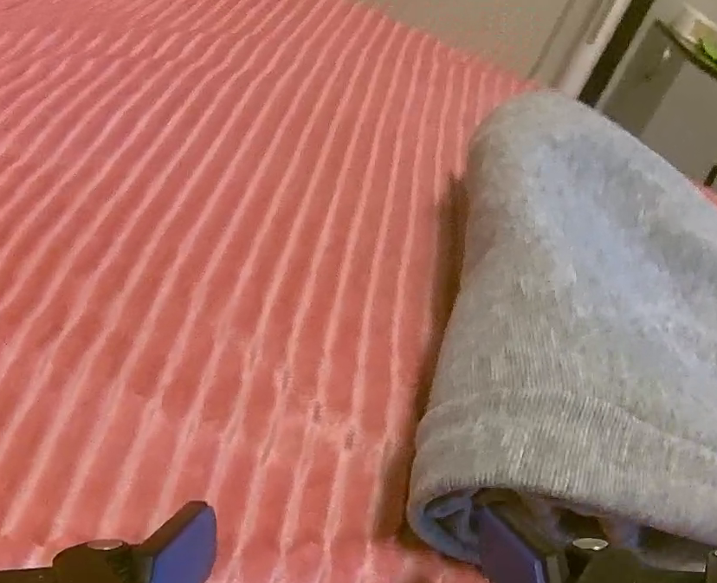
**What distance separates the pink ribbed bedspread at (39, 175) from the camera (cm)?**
24.1 cm from the camera.

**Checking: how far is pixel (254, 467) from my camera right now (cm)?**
Roughly 18.2 cm.

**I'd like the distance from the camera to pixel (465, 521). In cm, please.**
About 17.6 cm.

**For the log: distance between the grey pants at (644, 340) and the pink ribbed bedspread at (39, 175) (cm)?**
It's about 24.7 cm.

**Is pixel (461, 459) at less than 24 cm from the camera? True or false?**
True

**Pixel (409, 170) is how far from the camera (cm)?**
It's 34.2 cm away.

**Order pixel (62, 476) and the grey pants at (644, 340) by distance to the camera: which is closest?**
The nearer one is pixel (62, 476).

